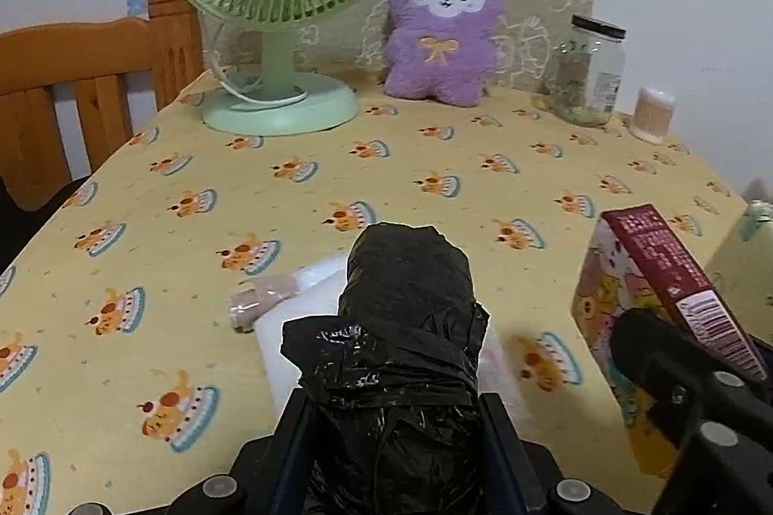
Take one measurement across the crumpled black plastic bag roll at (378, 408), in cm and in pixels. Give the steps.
Real span ≈ 4.0 cm
Edge pixels: (313, 408), (478, 408)
Span in pixels = 478 − 313 = 165 px
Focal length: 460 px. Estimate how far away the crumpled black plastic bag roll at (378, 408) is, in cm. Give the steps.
Distance from the camera = focal length × real span ÷ span in pixels = 460 × 4.0 ÷ 165 = 11.2 cm
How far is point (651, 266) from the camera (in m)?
0.112
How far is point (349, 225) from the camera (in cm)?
30.5
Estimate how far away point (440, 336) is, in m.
0.116
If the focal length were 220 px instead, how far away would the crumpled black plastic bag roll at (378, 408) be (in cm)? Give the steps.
Distance from the camera = focal length × real span ÷ span in pixels = 220 × 4.0 ÷ 165 = 5.3 cm
